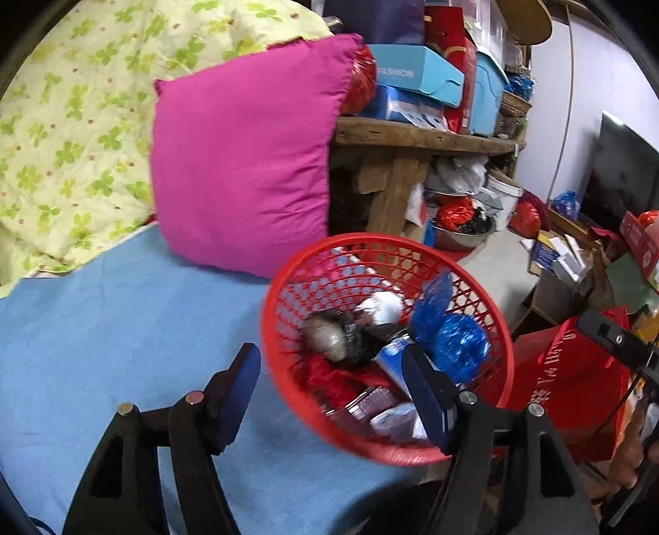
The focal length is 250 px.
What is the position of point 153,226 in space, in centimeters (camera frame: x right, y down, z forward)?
(-50.7, -16.1, 59.0)

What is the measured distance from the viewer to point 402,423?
172 mm

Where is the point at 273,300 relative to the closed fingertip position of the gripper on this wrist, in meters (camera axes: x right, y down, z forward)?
(-0.044, -0.020, 0.069)

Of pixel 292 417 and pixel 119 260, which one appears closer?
pixel 292 417

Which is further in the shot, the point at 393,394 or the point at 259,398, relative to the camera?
the point at 259,398

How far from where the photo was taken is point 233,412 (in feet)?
0.256

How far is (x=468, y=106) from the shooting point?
20.13 inches

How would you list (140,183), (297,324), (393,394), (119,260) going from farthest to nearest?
(140,183) → (119,260) → (297,324) → (393,394)

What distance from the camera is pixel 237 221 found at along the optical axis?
31.1 cm

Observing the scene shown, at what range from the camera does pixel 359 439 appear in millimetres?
133

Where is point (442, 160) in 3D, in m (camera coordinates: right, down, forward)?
(0.506, -0.539, 0.947)

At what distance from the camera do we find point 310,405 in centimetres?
14.5

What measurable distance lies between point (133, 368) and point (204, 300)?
162mm

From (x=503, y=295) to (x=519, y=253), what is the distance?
0.535 m

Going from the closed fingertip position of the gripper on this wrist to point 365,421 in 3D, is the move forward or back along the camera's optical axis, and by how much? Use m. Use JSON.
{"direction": "forward", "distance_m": 0.067}

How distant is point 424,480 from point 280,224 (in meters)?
0.366

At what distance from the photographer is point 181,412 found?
0.063m

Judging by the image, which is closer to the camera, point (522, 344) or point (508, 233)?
point (522, 344)

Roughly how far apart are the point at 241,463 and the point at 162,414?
21.0 cm

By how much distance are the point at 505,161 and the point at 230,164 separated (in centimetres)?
201.8

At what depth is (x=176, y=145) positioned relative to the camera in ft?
0.944

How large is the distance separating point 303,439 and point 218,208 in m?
0.307

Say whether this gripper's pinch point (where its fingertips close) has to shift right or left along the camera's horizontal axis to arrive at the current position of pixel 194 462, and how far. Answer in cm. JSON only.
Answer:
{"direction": "left", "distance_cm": 3.5}

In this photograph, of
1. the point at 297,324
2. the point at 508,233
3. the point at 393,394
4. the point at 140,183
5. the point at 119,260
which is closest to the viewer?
the point at 393,394

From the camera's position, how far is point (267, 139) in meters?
0.256

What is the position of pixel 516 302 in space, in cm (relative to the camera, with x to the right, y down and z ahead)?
(92.3, 10.0, 99.2)

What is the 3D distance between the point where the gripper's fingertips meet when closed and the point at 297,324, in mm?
127
